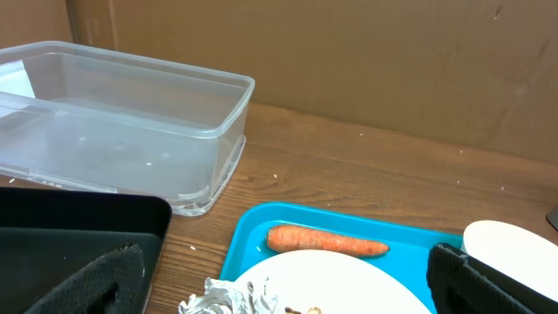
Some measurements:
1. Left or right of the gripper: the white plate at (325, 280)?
right
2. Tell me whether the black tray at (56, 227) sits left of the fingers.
yes
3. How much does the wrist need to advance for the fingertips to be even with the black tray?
approx. 14.6cm
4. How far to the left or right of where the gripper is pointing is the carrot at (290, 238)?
0.4cm right
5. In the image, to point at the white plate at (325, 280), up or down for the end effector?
down
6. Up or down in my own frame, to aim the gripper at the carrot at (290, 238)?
down
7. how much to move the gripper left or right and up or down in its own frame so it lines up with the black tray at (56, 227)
21.5cm left / 11.7cm down
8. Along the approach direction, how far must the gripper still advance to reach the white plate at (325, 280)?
approx. 12.0cm
